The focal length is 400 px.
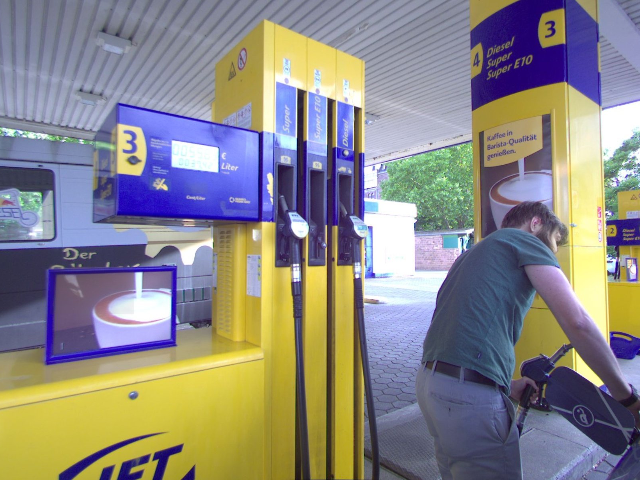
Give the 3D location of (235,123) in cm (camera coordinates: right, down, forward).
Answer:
(-32, -43, 155)

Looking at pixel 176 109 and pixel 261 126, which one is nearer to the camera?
pixel 176 109

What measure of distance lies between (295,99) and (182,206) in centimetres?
80

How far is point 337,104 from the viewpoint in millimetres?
1612

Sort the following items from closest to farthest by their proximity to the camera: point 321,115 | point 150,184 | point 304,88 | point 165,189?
point 165,189, point 150,184, point 304,88, point 321,115

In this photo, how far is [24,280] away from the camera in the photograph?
432 cm

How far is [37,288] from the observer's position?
14.3ft

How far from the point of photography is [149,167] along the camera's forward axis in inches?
48.5

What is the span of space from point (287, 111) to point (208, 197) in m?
0.65

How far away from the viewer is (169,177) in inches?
49.3

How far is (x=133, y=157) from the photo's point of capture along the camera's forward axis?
4.41 feet

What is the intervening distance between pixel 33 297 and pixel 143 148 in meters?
3.91

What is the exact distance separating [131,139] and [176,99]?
303 millimetres

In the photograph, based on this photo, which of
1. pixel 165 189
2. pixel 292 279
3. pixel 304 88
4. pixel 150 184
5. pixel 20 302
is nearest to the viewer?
pixel 165 189

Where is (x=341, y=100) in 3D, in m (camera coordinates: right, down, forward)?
(0.09, -0.55, 1.63)

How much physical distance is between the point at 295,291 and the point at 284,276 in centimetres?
614

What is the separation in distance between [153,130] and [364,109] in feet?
2.81

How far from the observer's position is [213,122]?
1.33 meters

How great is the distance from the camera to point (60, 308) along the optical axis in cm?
448

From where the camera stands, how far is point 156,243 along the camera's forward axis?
496 centimetres

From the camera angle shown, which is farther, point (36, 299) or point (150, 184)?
point (36, 299)

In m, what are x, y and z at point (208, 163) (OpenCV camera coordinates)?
(-0.37, -0.24, 1.33)

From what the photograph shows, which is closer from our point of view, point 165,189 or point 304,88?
point 165,189
